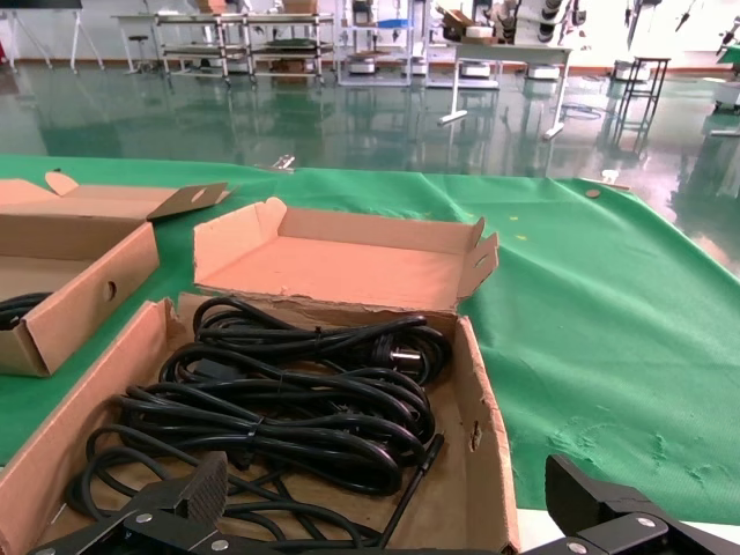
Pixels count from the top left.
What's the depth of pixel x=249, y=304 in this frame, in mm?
370mm
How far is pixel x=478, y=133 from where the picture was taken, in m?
3.270m
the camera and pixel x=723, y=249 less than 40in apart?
No
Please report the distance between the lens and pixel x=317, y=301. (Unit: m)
0.370m
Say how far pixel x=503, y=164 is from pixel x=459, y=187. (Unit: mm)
2278mm
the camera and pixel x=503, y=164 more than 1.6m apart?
Yes
